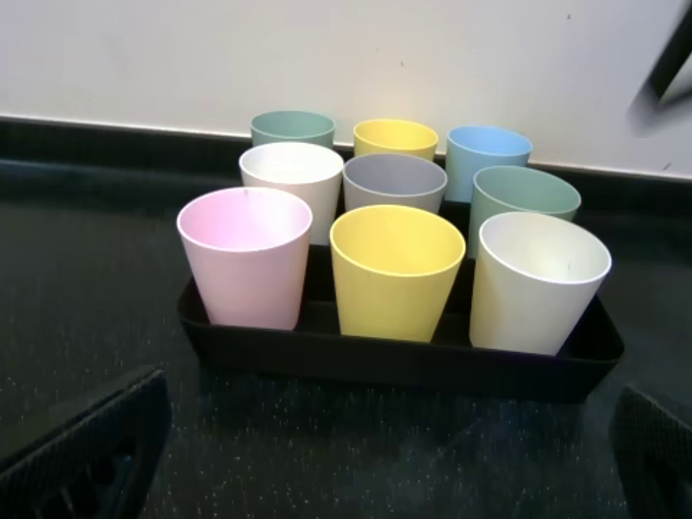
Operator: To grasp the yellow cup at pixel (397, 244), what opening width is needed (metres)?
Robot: about 0.064 m
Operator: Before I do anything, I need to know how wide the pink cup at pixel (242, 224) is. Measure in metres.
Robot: about 0.064 m
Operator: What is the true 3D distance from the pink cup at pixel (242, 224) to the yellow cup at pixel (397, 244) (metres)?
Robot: about 0.098 m
